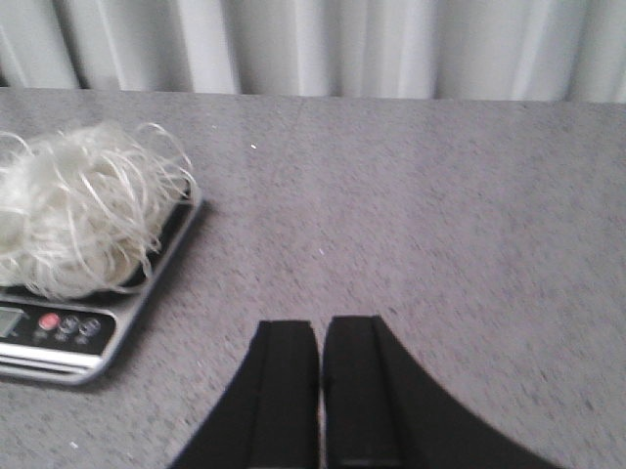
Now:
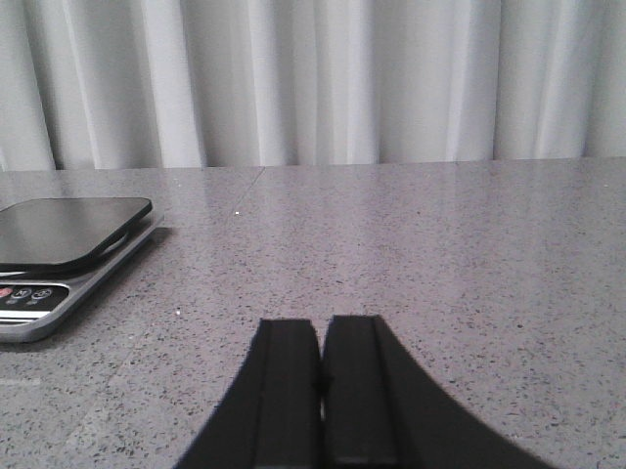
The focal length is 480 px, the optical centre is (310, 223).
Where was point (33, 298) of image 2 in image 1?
[81, 333]
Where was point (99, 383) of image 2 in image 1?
[157, 449]
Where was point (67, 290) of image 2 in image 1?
[114, 322]
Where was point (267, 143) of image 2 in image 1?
[308, 69]
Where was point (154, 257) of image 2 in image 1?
[195, 251]
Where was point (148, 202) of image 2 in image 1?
[186, 186]
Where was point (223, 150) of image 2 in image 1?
[258, 73]
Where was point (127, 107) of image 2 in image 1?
[150, 19]
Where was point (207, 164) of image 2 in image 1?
[242, 90]
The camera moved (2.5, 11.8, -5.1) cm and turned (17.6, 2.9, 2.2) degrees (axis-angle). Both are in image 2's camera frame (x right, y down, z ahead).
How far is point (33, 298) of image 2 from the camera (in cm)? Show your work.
Same point in image 1: (81, 333)
Lens distortion: small
Corrected for the turn = (81, 333) rotated by (-17.6, -2.9, -2.2) degrees = (24, 523)
Parallax in y = 523 - 298 = 225 px
Pixels from centre = 523 - 223 = 300 px
Depth = (focal length * move down - pixels from centre * move ahead) / parallax = (480 * 11.8 - 300 * (-5.1)) / 225 = (5664 - (-1530)) / 225 = 7194 / 225 = 32.0 cm
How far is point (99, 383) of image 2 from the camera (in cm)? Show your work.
Same point in image 1: (157, 449)
Lens distortion: small
Corrected for the turn = (157, 449) rotated by (-17.6, -2.9, -2.2) degrees = (104, 684)
Parallax in y = 684 - 383 = 301 px
Pixels from centre = 684 - 223 = 461 px
Depth = (focal length * move down - pixels from centre * move ahead) / parallax = (480 * 11.8 - 461 * (-5.1)) / 301 = (5664 - (-2351.1)) / 301 = 8015.1 / 301 = 26.6 cm
